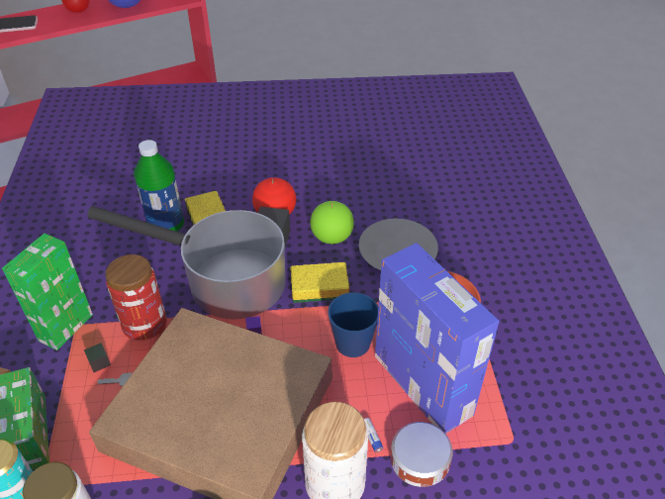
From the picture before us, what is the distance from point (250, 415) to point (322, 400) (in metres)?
0.13

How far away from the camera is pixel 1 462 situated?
0.83 m

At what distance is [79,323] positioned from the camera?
1136 millimetres

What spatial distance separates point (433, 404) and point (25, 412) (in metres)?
0.56

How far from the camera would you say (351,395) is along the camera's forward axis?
1.04m

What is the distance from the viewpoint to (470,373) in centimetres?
91.2

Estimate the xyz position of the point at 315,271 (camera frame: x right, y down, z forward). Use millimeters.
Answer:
(-30, 39, 1189)

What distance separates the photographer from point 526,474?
0.95 m

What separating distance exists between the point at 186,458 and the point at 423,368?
0.34 metres

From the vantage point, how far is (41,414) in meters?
0.99

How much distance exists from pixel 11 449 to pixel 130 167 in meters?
0.73

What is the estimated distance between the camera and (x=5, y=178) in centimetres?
238.5

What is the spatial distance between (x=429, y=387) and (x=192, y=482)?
1.141 feet

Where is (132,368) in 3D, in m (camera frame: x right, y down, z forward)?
(-0.313, 0.187, 1.083)

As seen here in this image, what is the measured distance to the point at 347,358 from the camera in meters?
1.09

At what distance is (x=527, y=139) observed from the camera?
1513 millimetres

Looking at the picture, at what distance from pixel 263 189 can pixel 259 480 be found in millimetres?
566

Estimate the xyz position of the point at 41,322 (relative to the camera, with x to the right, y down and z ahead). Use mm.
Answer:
(-446, 111, 1063)
